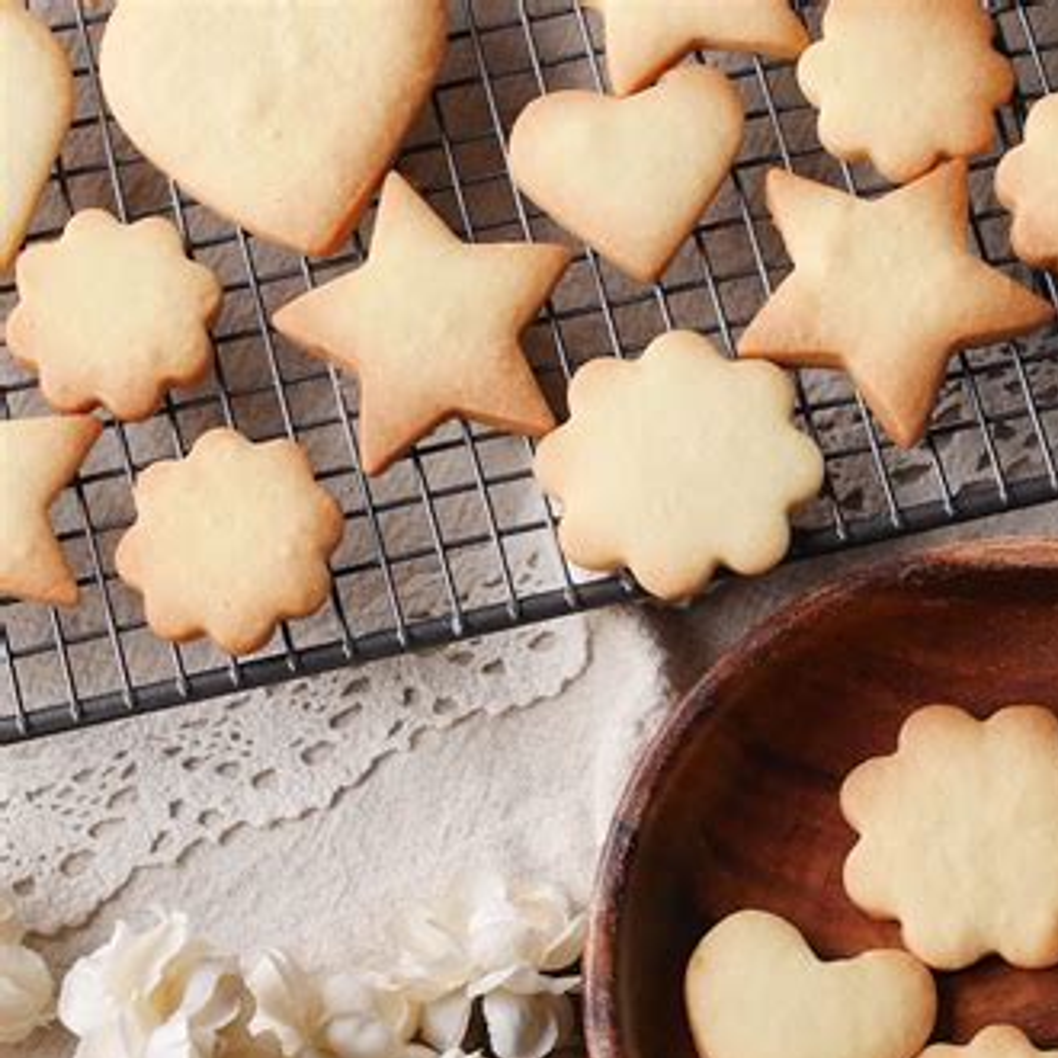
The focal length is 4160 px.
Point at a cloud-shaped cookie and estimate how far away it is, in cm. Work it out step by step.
Location: (678, 466)
Endpoints: (543, 485), (815, 447)
Span in the image = sqrt((815 - 543)^2 + (485 - 447)^2) = 275 px
Real span ≈ 6.0 cm
Depth = focal length * real span / span in the image = 4160 * 6.0 / 275 = 90.8 cm
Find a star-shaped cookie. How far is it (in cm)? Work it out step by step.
Location: (886, 293)
Endpoints: (787, 251), (1030, 331)
Span in the image = sqrt((1030 - 787)^2 + (331 - 251)^2) = 256 px
Real span ≈ 5.6 cm
Depth = focal length * real span / span in the image = 4160 * 5.6 / 256 = 91.0 cm
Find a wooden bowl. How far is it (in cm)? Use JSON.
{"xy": [793, 851], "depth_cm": 93.5}
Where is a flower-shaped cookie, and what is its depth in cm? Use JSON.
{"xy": [985, 838], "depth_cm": 91.9}
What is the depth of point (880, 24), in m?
0.92
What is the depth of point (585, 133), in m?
0.92
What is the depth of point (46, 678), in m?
0.95
